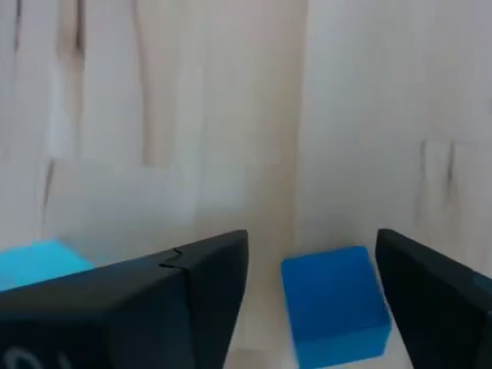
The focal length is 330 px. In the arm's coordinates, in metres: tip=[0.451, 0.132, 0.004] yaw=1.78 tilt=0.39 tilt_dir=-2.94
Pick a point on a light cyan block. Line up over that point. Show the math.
Light cyan block: at (22, 269)
Spot straight below the gripper: (309, 243)
Gap right in the picture ≈ -0.082 m
Gap up in the picture ≈ -0.004 m
Picture right, in the arm's axes = (cos(yaw), sin(yaw)) = (cos(1.78), sin(1.78)) = (-0.208, 0.978)
Picture up, in the arm's axes = (-sin(yaw), cos(yaw)) = (-0.978, -0.208)
Move = gap right × picture right + gap up × picture up = -0.082 × (-0.208, 0.978) + (-0.004) × (-0.978, -0.208) = (0.021, -0.079) m
New position = tip + move = (0.451, 0.132) + (0.021, -0.079) = (0.472, 0.053) m
Length of the move = √(0.021² + (-0.079)²) = 0.082 m
Lined up already (within 0.02 m)? 0.082 ≥ 0.02, so no
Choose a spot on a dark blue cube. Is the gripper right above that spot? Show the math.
Dark blue cube: at (334, 302)
Spot straight below the gripper: (309, 243)
Gap right in the picture ≈ 0.007 m
Gap up in the picture ≈ -0.017 m
Picture right, in the arm's axes = (cos(yaw), sin(yaw)) = (cos(1.78), sin(1.78)) = (-0.208, 0.978)
Picture up, in the arm's axes = (-sin(yaw), cos(yaw)) = (-0.978, -0.208)
Move = gap right × picture right + gap up × picture up = 0.007 × (-0.208, 0.978) + (-0.017) × (-0.978, -0.208) = (0.015, 0.010) m
New position = tip + move = (0.451, 0.132) + (0.015, 0.010) = (0.466, 0.142) m
Length of the move = √(0.015² + 0.010²) = 0.018 m
Lined up (within 0.02 m)? 0.018 < 0.02, so yes
